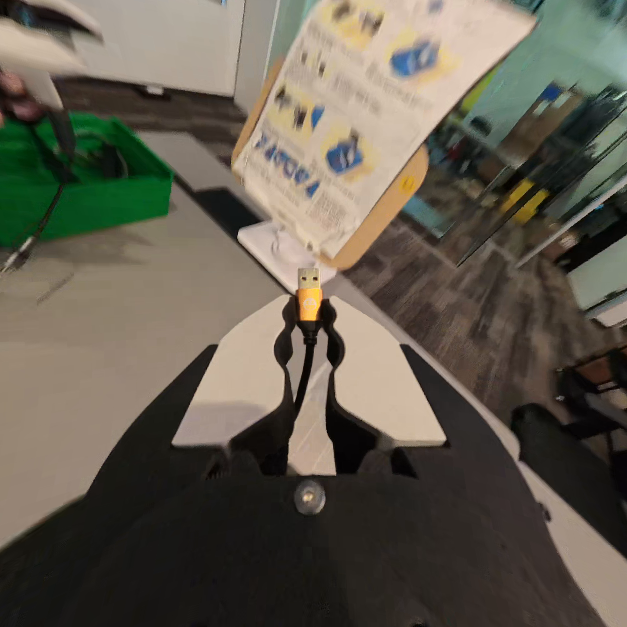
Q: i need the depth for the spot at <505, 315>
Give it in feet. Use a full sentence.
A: The spot at <505, 315> sits 7.9 ft from the camera.
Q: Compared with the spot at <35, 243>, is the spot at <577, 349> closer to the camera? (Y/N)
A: N
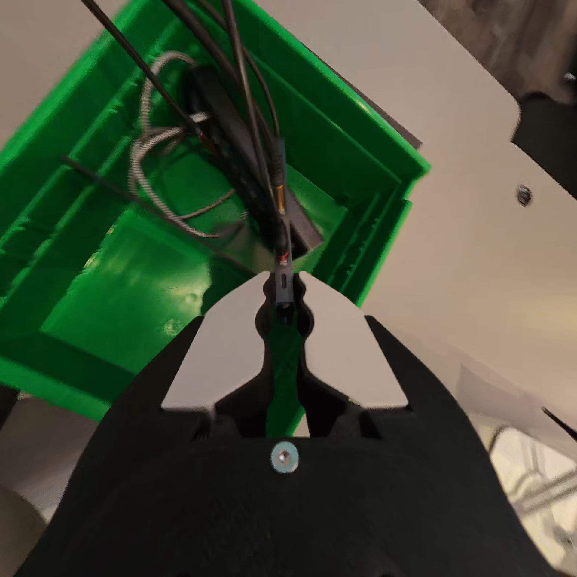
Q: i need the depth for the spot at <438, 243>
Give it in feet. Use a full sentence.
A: The spot at <438, 243> sits 1.0 ft from the camera.
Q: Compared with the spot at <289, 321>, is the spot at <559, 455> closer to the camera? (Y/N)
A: N
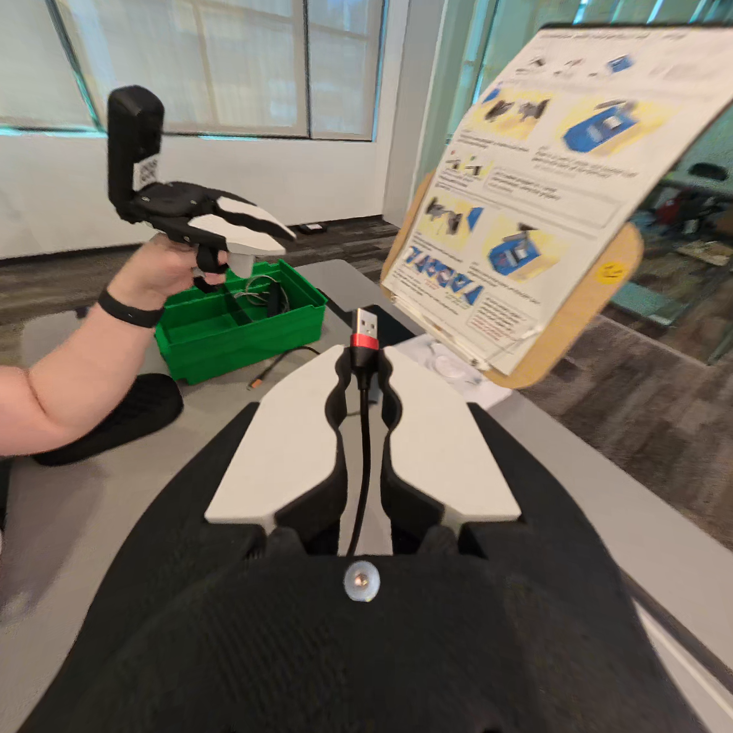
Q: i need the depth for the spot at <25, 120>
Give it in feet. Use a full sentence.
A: The spot at <25, 120> sits 6.0 ft from the camera.
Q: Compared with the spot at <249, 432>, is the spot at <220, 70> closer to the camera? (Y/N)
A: N
